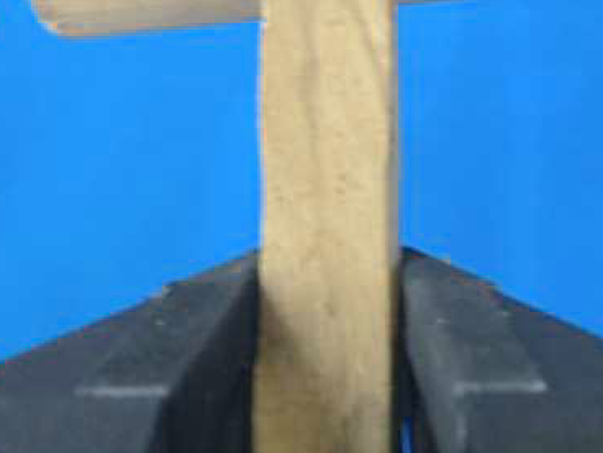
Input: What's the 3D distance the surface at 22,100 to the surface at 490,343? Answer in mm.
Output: 352 millimeters
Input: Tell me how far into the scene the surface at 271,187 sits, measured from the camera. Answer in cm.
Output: 13.0 centimeters
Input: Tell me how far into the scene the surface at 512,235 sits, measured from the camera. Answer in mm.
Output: 340 millimeters
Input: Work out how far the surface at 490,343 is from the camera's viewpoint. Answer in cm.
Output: 9.3 centimeters
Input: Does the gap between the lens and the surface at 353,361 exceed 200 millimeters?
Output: no
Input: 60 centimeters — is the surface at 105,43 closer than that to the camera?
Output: yes
